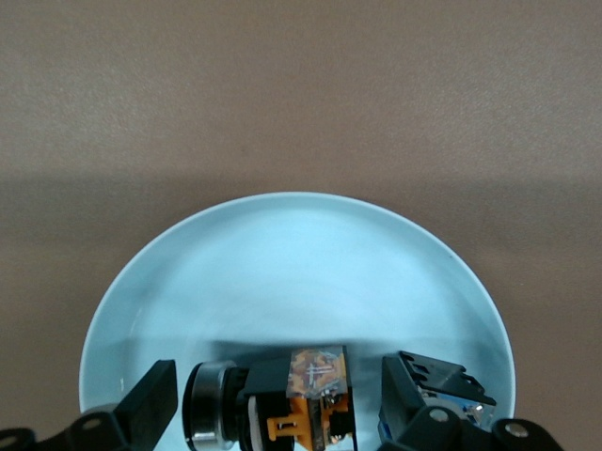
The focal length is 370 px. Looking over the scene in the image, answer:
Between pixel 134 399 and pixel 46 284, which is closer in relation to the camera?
pixel 134 399

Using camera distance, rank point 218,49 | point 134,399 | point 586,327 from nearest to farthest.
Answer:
point 134,399
point 218,49
point 586,327

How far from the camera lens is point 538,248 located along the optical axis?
0.162 meters

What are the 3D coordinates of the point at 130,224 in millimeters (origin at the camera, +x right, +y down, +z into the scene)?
(-77, -2, 161)

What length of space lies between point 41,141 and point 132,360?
104mm

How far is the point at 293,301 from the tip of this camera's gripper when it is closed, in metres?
0.031

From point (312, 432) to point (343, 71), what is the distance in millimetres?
143

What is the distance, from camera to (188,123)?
15.4 centimetres

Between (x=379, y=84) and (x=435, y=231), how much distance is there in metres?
0.068

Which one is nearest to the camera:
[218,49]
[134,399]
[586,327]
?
[134,399]

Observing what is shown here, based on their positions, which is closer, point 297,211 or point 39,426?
point 297,211

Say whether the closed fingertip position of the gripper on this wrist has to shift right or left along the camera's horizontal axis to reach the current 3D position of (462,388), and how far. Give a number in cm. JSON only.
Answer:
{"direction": "right", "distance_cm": 7.6}

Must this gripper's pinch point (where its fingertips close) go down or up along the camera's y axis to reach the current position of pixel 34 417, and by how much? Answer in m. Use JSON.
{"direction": "down", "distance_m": 0.031}

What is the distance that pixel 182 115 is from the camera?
0.153 meters

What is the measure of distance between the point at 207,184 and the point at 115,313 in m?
0.066

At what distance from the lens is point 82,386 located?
15.2cm

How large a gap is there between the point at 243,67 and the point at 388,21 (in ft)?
0.203

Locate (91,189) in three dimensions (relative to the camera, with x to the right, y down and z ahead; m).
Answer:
(-0.093, -0.018, 0.159)

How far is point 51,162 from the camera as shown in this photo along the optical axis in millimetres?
157

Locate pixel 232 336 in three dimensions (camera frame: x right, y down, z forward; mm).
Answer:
(-33, 49, 168)

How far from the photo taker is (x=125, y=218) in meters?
0.161

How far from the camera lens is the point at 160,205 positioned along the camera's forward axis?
6.29 inches

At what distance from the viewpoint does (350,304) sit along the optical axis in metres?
0.164

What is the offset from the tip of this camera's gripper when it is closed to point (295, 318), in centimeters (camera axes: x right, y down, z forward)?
(0.7, -2.2, 0.2)

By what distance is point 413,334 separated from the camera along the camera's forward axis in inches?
6.53

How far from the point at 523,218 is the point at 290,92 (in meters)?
0.115

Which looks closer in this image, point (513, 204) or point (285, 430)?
point (285, 430)
